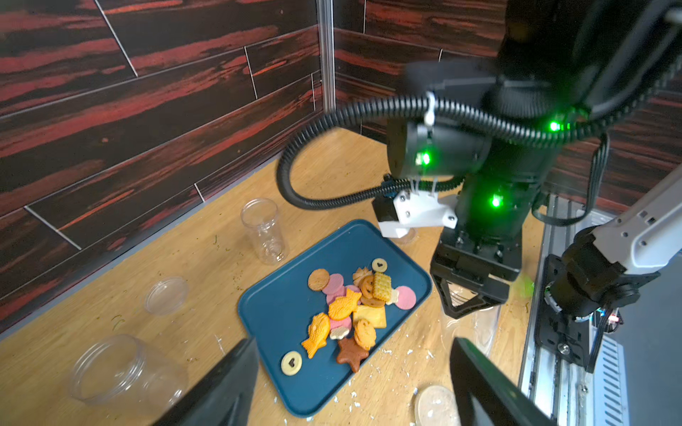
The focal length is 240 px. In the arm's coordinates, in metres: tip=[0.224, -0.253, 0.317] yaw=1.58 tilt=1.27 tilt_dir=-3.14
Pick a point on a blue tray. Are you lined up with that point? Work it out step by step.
Blue tray: at (281, 313)
Where the gripper would land if it went straight down: below the image
Offset right in the image ≈ -0.115 m
Offset up in the image ≈ 0.152 m
Image right, in the arm's axes = (cos(yaw), sin(yaw)) = (cos(1.58), sin(1.58)) = (-0.009, 1.000)
Image up, in the arm's axes = (-sin(yaw), cos(yaw)) = (-1.000, -0.009)
Move = offset right × image right + offset up × image up = -0.115 × (-0.009, 1.000) + 0.152 × (-1.000, -0.009) = (-0.151, -0.116) m
New position = tip + move = (0.224, -0.253) + (-0.151, -0.116) = (0.073, -0.369) m
Distance to move = √((-0.151)² + (-0.116)²) = 0.190 m
Lined up (within 0.02 m)? 0.190 ≥ 0.02, so no
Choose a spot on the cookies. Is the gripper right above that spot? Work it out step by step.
Cookies: at (351, 306)
Where the gripper would land if it went straight down: below the image
Offset right in the image ≈ 0.006 m
Offset up in the image ≈ 0.155 m
Image right, in the arm's axes = (cos(yaw), sin(yaw)) = (cos(1.58), sin(1.58)) = (-0.009, 1.000)
Image up, in the arm's axes = (-sin(yaw), cos(yaw)) = (-1.000, -0.009)
Move = offset right × image right + offset up × image up = 0.006 × (-0.009, 1.000) + 0.155 × (-1.000, -0.009) = (-0.155, 0.005) m
New position = tip + move = (0.224, -0.253) + (-0.155, 0.005) = (0.069, -0.248) m
Distance to move = √((-0.155)² + 0.005²) = 0.155 m
Lined up (within 0.02 m)? 0.155 ≥ 0.02, so no
